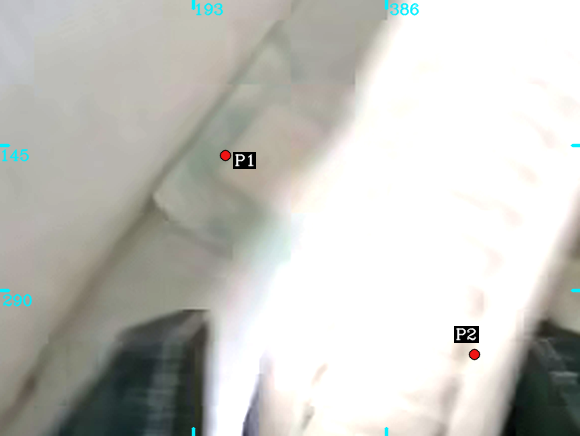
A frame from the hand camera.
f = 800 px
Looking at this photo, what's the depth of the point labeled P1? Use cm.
16 centimeters
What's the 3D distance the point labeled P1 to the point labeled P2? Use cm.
10 centimeters
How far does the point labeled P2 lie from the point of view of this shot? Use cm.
7 centimeters
